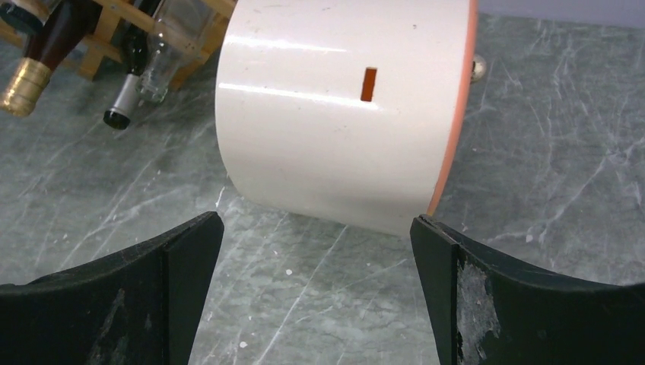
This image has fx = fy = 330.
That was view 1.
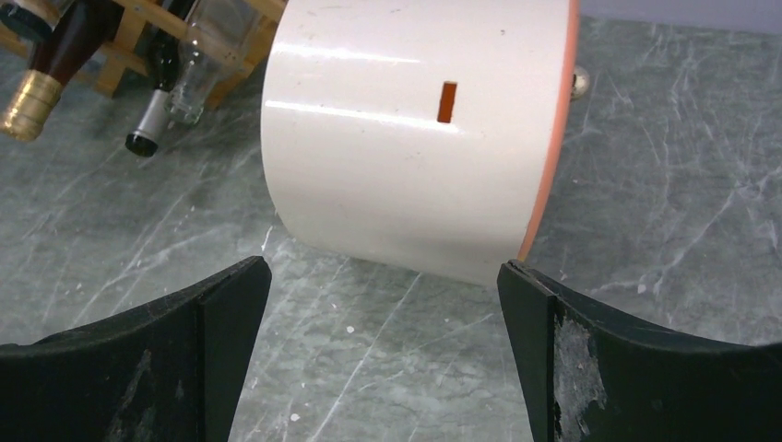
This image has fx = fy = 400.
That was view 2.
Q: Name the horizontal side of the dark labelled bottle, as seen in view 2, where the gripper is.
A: right
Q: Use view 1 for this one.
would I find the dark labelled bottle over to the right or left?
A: left
